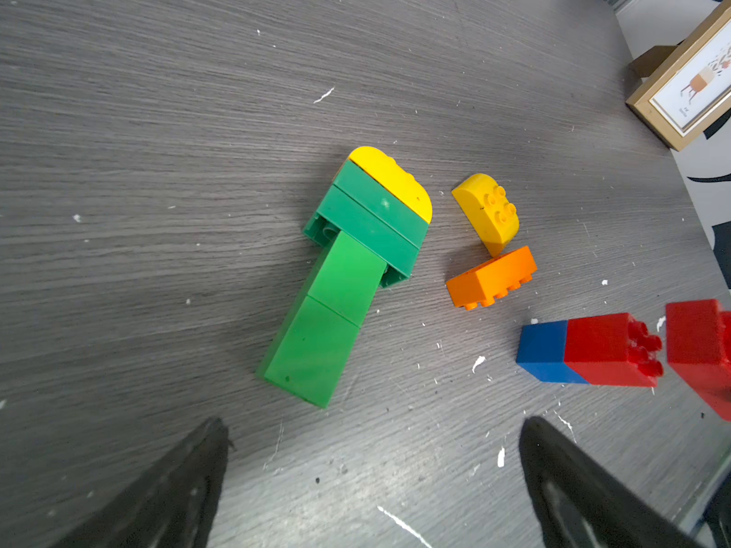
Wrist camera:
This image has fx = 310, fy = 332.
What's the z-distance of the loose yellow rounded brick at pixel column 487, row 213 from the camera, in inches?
9.3 in

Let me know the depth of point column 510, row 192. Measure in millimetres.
288 mm

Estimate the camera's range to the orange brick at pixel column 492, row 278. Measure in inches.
8.0 in

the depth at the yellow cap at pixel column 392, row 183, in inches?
7.2 in

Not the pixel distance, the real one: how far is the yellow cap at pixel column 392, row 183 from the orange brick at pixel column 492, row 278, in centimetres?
8.9 cm

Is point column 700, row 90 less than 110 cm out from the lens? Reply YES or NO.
YES

